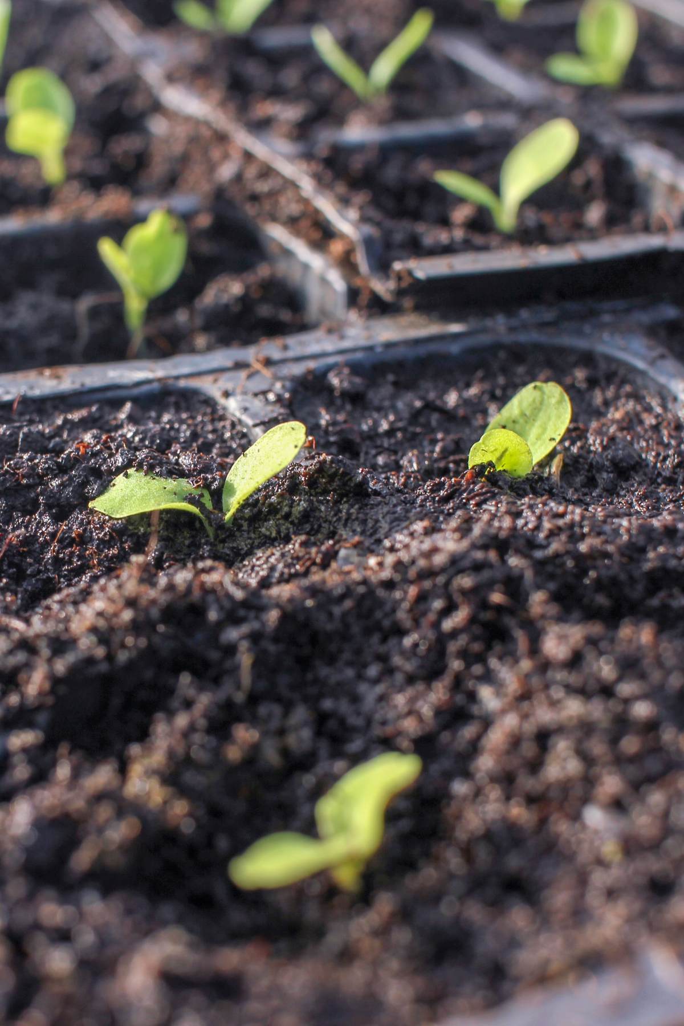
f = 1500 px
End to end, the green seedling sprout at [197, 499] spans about 0.025 m.
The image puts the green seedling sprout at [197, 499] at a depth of 0.168 m.
